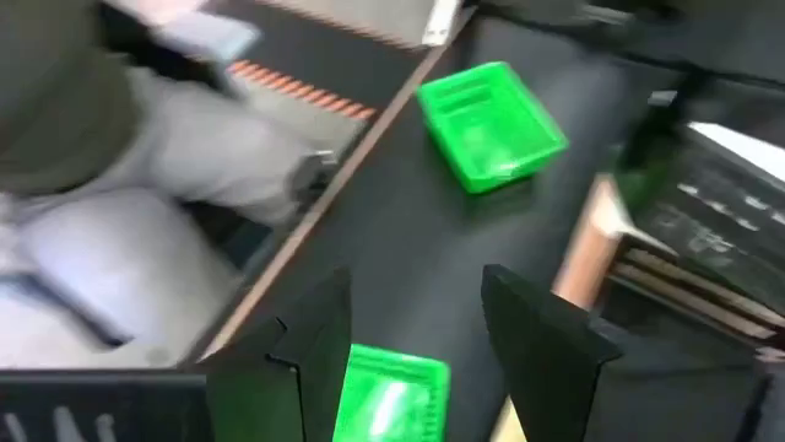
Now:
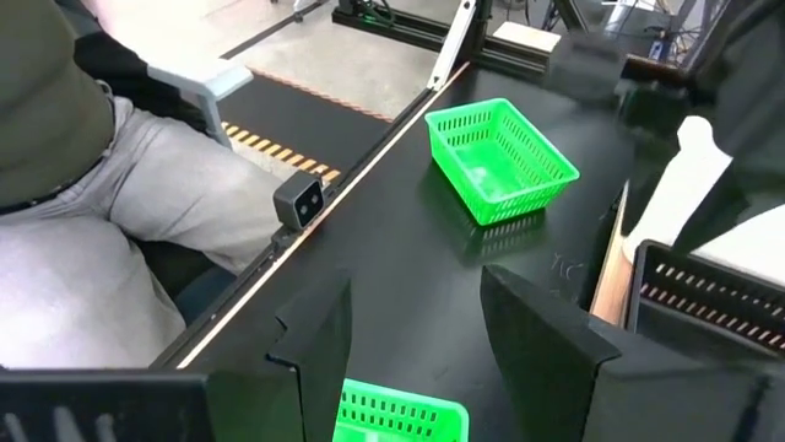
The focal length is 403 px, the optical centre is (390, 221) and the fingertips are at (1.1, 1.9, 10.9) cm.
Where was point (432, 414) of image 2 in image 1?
[423, 369]
